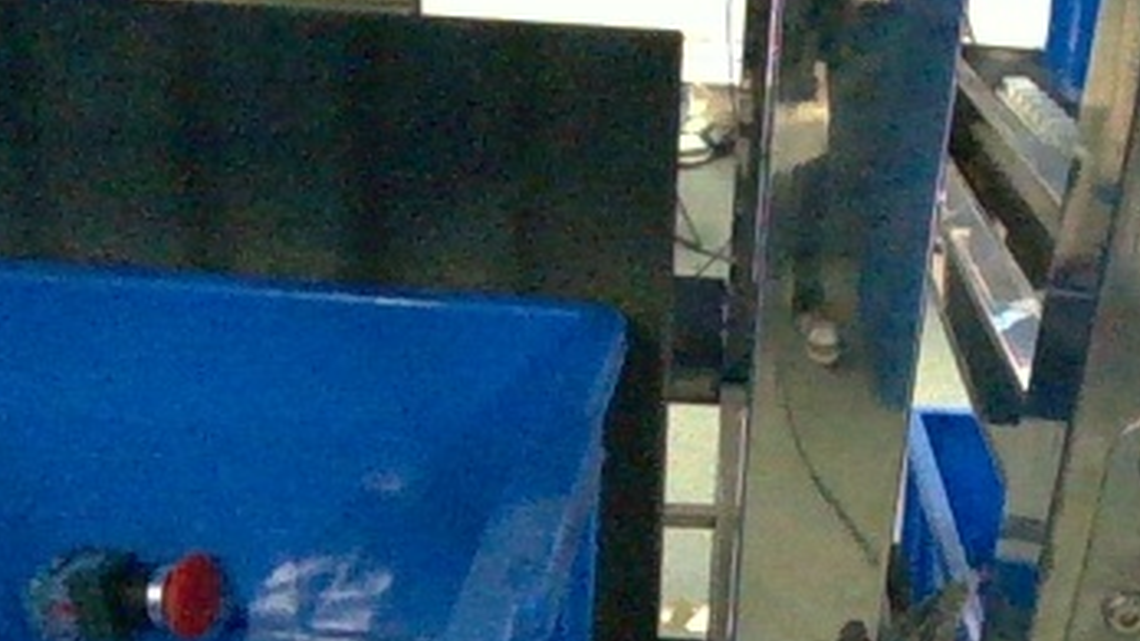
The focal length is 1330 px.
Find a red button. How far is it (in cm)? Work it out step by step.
Location: (195, 586)
Opposite edges: (193, 553), (193, 636)
Size in pixels = 636 - 553 = 83 px
Physical size ≈ 3.6 cm
Depth = focal length · physical size / size in pixels = 1330 · 3.6 / 83 = 57.7 cm
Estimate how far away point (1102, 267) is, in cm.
32.7
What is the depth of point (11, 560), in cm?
59.6
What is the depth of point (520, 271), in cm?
56.0
